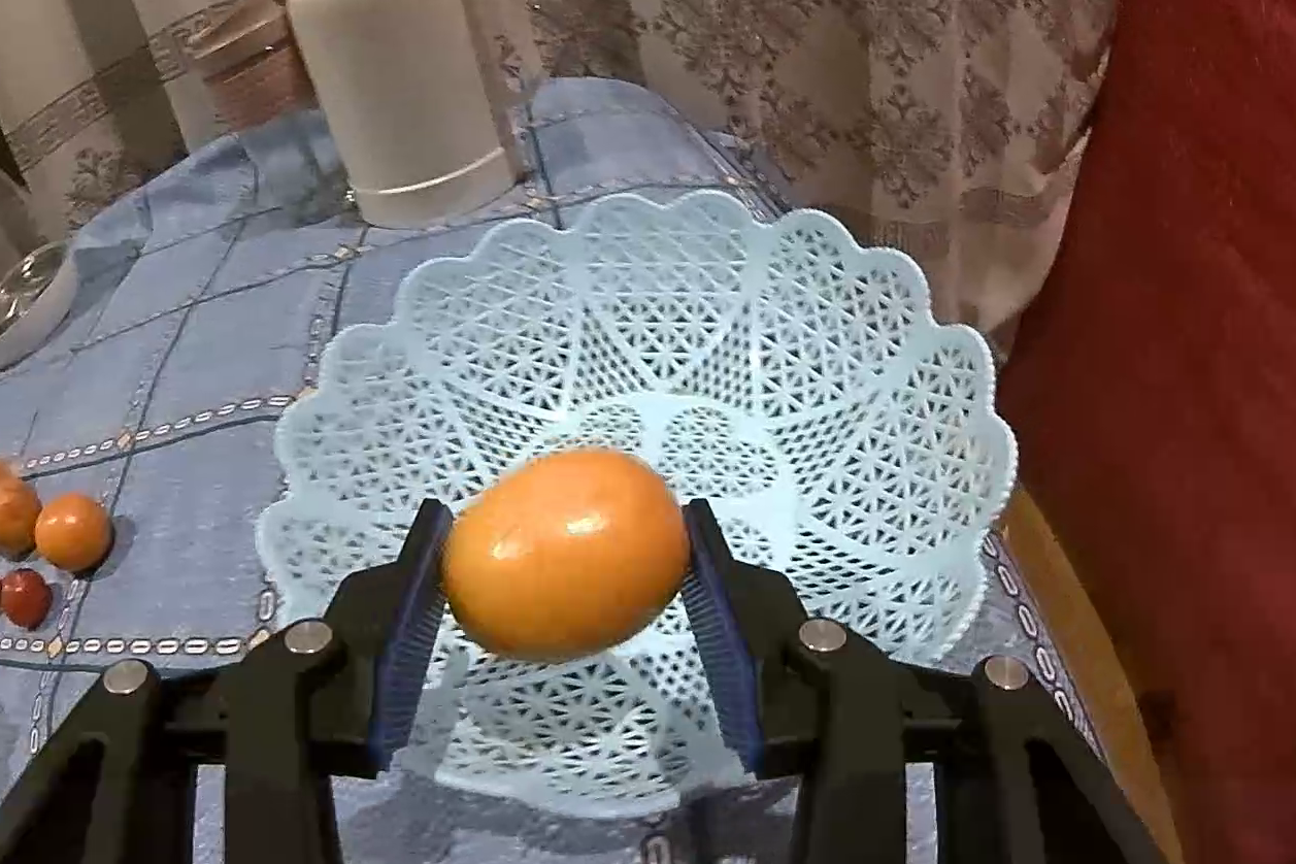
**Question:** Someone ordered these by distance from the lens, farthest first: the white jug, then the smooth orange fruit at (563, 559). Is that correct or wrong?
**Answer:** correct

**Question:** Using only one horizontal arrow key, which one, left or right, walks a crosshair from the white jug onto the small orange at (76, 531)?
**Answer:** left

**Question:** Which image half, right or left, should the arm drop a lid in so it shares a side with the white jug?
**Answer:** left

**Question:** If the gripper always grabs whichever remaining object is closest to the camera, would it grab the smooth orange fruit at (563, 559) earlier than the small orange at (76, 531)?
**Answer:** yes

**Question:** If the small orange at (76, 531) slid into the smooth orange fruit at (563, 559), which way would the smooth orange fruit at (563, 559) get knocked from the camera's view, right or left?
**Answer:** right

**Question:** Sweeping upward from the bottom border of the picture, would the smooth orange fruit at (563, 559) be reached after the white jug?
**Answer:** no

